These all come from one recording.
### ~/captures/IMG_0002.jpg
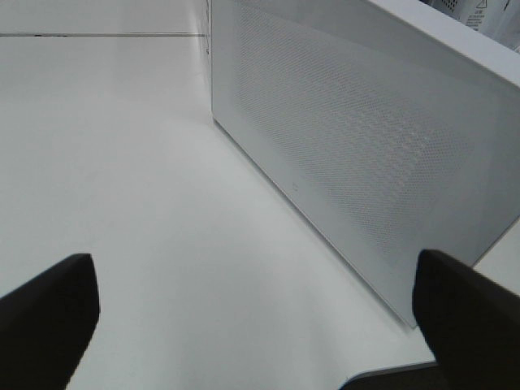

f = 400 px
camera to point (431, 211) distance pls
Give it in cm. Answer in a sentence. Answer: It's about 27.6cm away.
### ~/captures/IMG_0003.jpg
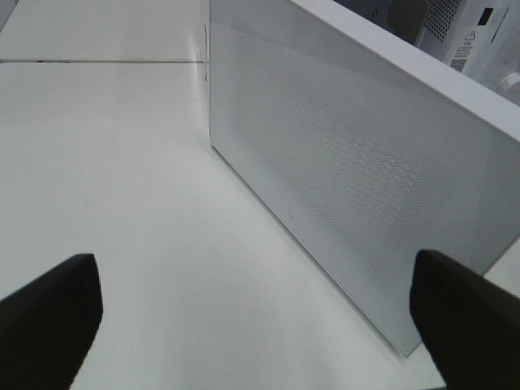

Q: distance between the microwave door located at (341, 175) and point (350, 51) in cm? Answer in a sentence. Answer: That's roughly 10.1cm.
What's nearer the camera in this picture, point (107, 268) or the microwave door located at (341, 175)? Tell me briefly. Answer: Looks like the microwave door located at (341, 175).
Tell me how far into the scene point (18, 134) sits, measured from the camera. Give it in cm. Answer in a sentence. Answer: It's roughly 52.1cm from the lens.
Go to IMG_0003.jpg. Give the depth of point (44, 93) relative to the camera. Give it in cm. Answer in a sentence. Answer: Its depth is about 58.0cm.
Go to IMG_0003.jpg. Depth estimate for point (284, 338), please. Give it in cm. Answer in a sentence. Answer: I'd say 36.8cm.
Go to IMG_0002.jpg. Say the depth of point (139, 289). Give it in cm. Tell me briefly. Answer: Somewhere near 36.7cm.
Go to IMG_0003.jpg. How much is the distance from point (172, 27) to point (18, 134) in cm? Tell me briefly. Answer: Approximately 34.0cm.
